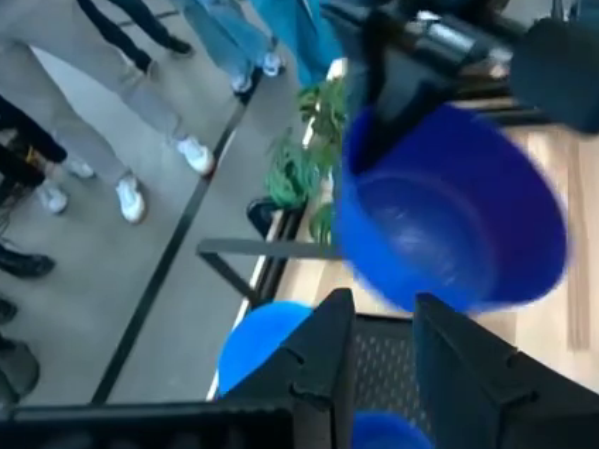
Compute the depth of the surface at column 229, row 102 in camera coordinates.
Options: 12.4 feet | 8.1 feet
8.1 feet
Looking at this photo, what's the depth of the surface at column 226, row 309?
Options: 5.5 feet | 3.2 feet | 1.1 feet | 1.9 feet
5.5 feet
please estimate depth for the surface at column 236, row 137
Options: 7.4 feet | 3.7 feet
7.4 feet
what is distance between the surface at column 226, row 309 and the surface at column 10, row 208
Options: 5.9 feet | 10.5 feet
5.9 feet
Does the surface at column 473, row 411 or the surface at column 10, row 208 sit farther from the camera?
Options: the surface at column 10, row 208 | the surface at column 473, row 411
the surface at column 10, row 208
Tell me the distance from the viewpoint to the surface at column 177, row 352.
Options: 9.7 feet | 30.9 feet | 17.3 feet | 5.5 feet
5.5 feet
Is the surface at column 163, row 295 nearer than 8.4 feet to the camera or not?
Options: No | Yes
Yes
